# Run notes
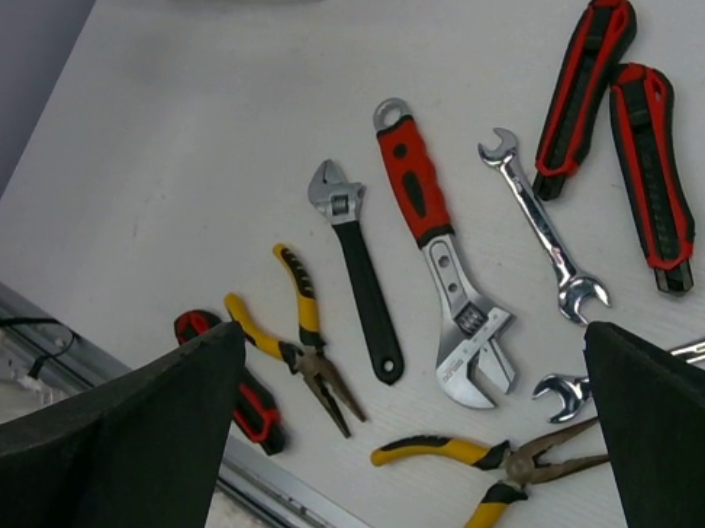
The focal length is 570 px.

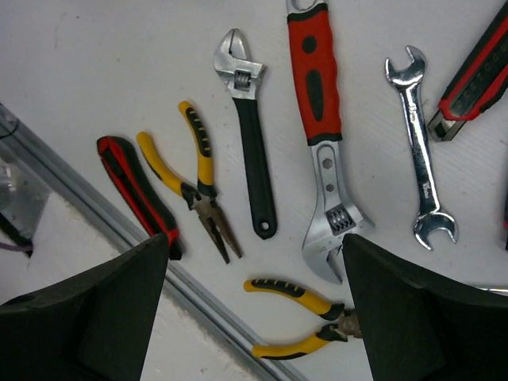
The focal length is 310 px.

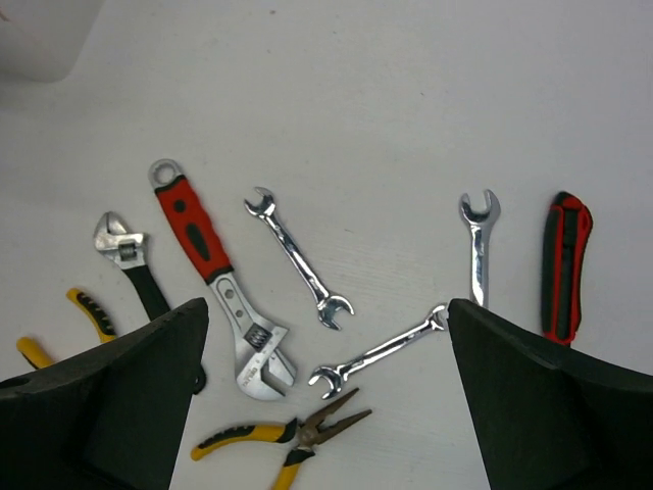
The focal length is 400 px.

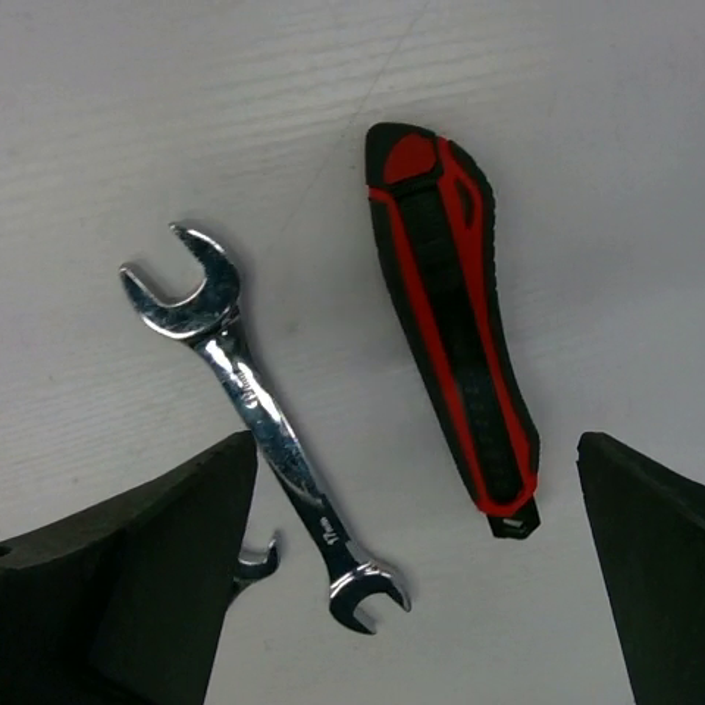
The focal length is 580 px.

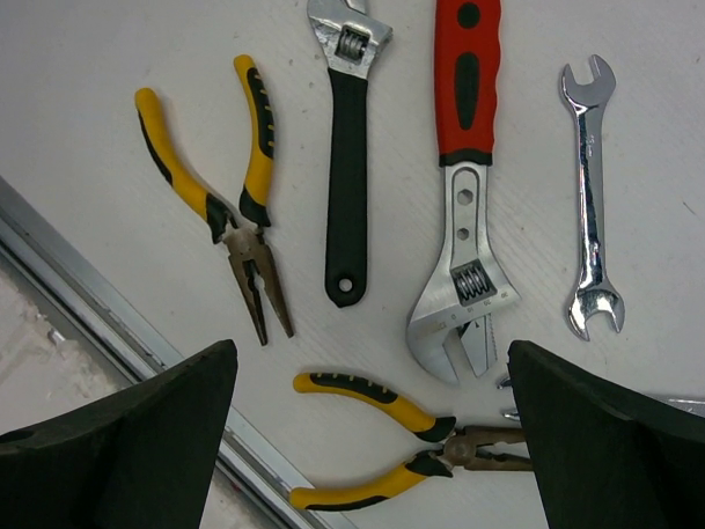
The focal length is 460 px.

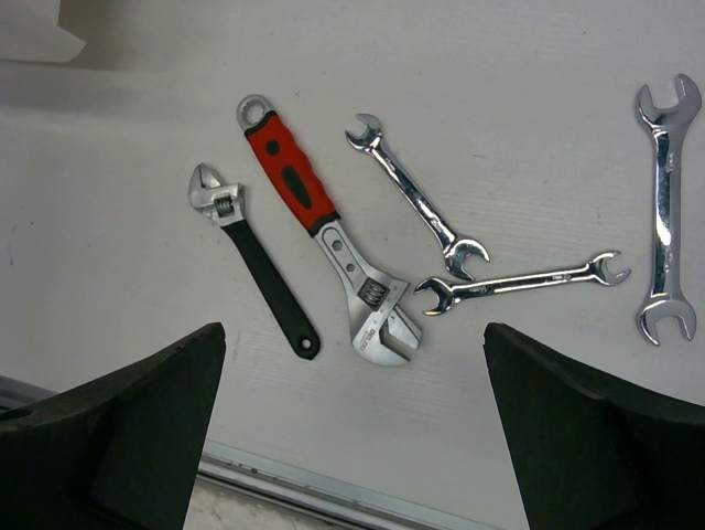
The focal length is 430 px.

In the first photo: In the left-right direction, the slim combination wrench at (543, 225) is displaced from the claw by nine centimetres right.
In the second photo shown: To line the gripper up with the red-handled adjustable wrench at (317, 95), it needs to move five centimetres right.
